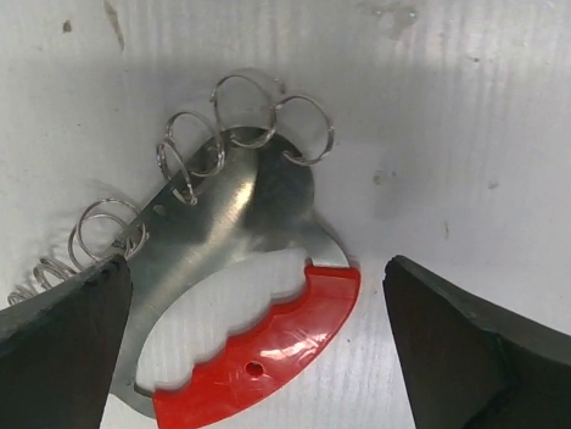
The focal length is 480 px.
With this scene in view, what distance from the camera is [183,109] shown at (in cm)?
15.5

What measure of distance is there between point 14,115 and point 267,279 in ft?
0.355

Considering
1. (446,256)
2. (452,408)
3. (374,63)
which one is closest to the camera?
(452,408)

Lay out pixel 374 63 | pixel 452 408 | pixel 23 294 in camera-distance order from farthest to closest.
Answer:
pixel 23 294 → pixel 374 63 → pixel 452 408

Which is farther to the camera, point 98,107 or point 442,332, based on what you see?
point 98,107

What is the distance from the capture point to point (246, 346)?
0.187 meters

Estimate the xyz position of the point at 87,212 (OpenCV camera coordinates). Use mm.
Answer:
(-74, -1, 173)

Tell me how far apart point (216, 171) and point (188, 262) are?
0.128 ft

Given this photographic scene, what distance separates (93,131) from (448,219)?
125 millimetres

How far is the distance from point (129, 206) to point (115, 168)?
0.015 meters

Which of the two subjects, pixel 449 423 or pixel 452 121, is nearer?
pixel 449 423

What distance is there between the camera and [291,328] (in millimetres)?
181

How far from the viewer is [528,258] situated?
0.164 meters

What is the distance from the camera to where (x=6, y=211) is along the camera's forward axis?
0.582 ft

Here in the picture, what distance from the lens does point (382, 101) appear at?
14.8 centimetres

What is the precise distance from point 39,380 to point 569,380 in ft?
0.289

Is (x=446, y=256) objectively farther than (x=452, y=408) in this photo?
Yes

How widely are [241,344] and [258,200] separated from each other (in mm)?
61

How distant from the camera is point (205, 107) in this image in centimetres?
15.4

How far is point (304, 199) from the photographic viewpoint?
0.162 m

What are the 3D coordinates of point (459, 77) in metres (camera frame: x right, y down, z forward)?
(0.052, -0.041, 0.143)

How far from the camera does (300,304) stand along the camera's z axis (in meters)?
0.177

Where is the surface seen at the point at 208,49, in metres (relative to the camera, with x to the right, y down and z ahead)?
(-0.024, -0.052, 0.147)
